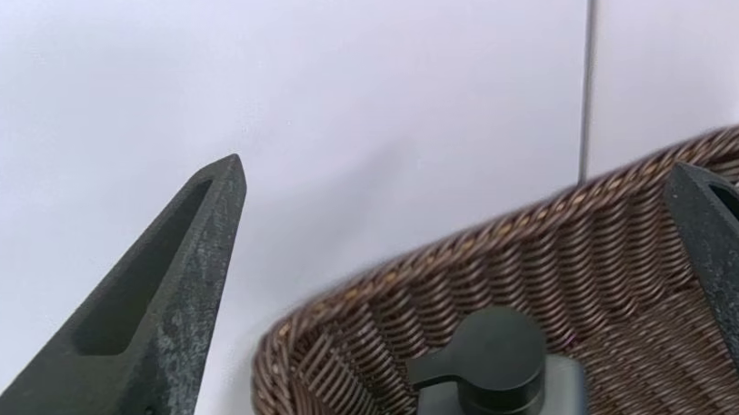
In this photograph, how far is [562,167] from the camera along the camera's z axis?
285mm

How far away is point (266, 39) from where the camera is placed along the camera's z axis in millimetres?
197

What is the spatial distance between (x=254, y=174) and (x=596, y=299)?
0.21m

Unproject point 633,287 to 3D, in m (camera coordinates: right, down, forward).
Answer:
(0.156, 0.047, 0.336)

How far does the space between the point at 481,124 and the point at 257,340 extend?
155mm

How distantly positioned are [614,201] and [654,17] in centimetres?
9.4

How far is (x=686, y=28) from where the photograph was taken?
249mm

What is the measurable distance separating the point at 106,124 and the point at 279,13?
0.227 ft

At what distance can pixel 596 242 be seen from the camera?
1.009 feet

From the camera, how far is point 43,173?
206 millimetres

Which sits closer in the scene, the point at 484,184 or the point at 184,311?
the point at 184,311

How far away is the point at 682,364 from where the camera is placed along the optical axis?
1.034 feet

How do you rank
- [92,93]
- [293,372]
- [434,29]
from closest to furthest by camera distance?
1. [92,93]
2. [434,29]
3. [293,372]

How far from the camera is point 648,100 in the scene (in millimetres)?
272

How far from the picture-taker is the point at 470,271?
0.29 metres

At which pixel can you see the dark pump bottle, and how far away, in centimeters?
(502,409), 19.6 centimeters

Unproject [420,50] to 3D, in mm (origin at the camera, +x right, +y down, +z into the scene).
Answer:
(19, -59, 217)

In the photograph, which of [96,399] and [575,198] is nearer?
[96,399]
